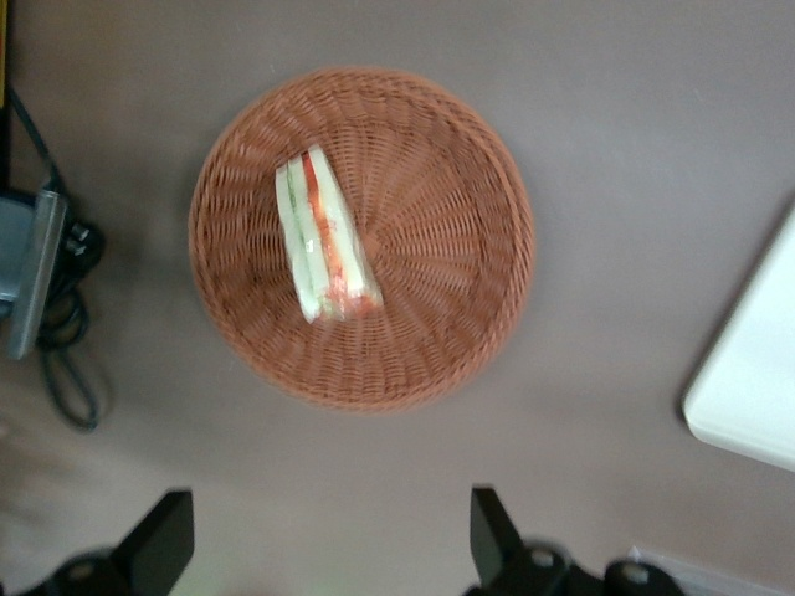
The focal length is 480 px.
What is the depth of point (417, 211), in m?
0.437
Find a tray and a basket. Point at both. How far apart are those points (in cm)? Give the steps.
Tray: pixel (750, 373), depth ≈ 47.8 cm
Basket: pixel (460, 248), depth ≈ 44.3 cm
Difference across the image ≈ 31.9 cm
Depth difference = 47.8 − 44.3 = 3.5 cm
Distance = √(difference across the image² + depth difference²) = √(31.9² + 3.5²) = 32.1 cm
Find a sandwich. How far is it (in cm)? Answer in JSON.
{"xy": [327, 237], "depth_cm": 34.9}
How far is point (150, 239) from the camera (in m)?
0.466
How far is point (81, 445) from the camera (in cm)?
53.5
